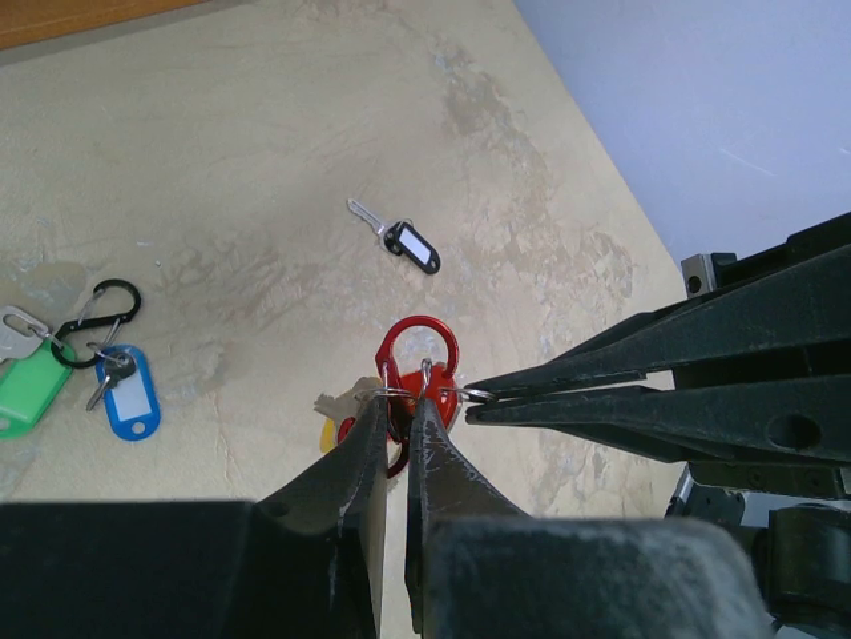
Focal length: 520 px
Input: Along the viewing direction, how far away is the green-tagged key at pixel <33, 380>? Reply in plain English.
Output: The green-tagged key at pixel <33, 380> sits about 0.236 metres away.
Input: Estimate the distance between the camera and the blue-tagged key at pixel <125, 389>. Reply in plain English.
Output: 0.257 metres from the camera.
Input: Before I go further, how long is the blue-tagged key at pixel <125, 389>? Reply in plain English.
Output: Estimated 0.047 metres.
